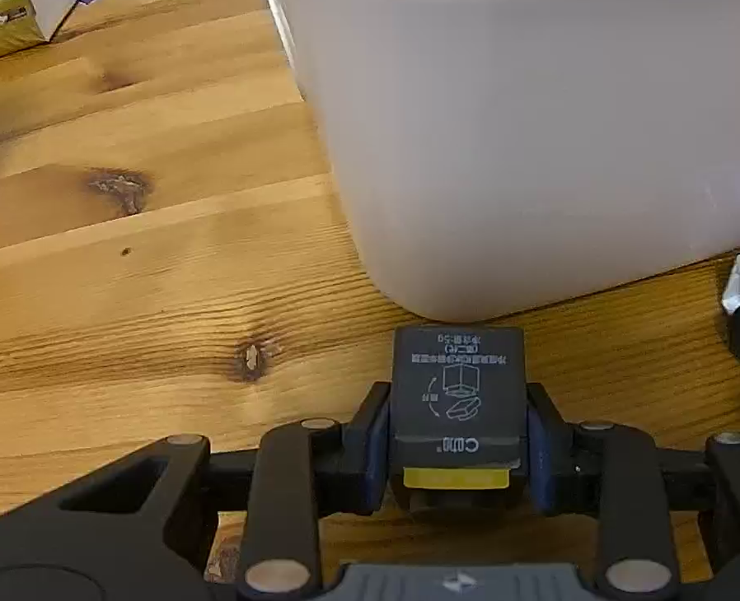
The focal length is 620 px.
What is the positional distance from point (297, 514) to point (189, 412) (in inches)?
4.59

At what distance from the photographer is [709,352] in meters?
0.171

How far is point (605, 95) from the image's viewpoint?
105 millimetres

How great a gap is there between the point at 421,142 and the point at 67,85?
28.0cm

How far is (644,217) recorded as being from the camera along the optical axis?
14.7cm

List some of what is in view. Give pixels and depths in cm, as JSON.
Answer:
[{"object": "large beige plastic tub", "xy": [624, 109], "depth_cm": 10.9}, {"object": "small black box", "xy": [459, 397], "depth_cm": 13.5}, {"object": "wooden table", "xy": [113, 240], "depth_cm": 23.0}]

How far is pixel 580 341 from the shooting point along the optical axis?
18.0 cm

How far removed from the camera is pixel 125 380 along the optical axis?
0.194 metres

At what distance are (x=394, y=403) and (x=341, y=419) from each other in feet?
0.148

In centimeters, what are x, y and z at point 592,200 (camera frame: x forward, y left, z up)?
(13.5, -5.1, 2.3)

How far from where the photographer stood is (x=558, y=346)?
0.180 metres

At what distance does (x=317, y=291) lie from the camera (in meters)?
0.204

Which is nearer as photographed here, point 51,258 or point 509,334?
point 509,334

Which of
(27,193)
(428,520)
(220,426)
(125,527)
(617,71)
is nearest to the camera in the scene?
(125,527)

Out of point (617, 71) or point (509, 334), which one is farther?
point (509, 334)

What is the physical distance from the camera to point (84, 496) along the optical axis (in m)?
0.082

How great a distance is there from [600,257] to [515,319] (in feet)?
0.119

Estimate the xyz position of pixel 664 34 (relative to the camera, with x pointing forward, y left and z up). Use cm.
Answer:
(9.3, -5.2, 4.7)
